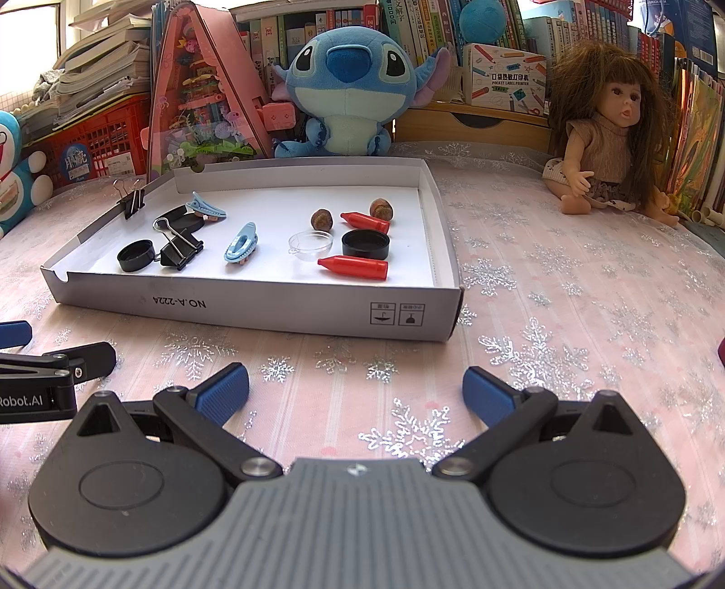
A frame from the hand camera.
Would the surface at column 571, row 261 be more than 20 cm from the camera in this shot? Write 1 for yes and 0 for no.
1
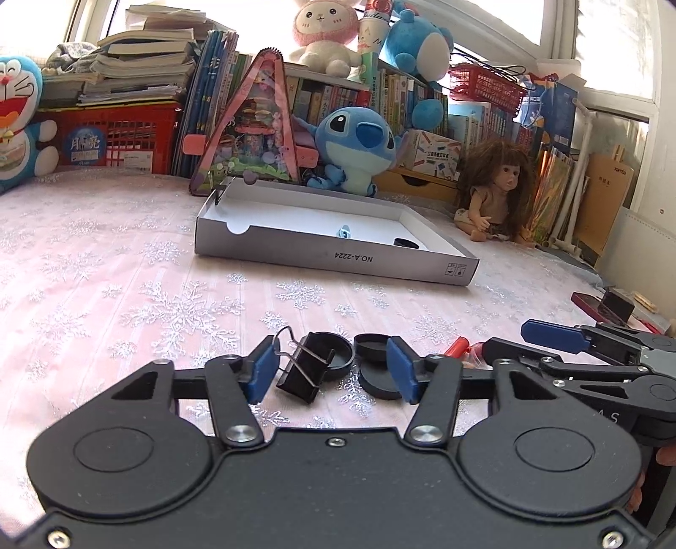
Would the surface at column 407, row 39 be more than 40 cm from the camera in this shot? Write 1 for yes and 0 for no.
1
